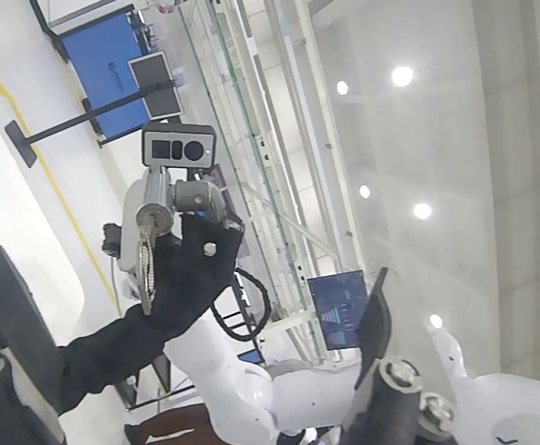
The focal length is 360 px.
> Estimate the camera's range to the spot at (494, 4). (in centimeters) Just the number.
393.7
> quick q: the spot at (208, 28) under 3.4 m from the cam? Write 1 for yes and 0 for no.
0
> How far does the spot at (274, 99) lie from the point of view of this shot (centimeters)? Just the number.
552.1
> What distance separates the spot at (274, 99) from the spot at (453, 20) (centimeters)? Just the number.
230.5
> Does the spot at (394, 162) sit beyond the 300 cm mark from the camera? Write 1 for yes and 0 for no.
1
